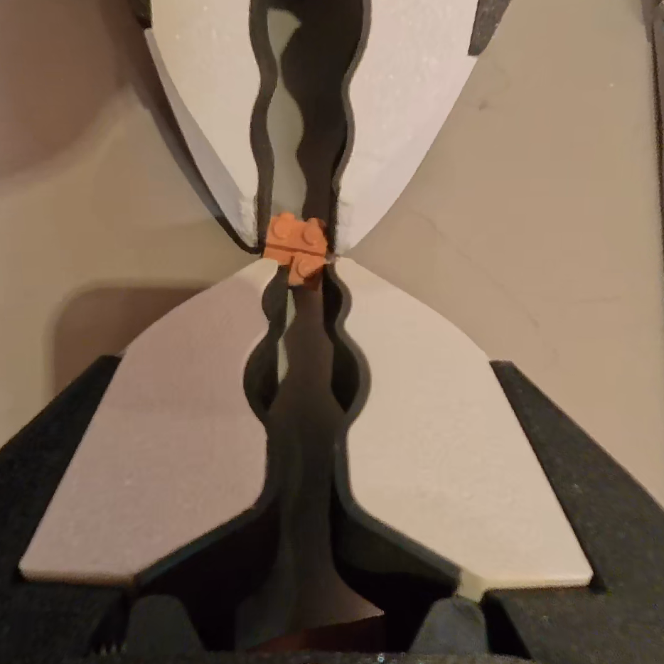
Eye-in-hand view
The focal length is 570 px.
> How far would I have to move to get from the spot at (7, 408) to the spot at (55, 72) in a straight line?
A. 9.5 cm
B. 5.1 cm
A.
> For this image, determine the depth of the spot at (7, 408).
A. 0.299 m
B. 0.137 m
B.
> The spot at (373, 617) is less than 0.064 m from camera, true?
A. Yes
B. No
B.
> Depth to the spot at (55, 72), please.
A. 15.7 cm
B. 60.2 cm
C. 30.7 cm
A.
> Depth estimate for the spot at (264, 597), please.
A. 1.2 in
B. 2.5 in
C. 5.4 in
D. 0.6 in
C.
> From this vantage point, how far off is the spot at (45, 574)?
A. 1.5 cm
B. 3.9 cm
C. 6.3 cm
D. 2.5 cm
C.
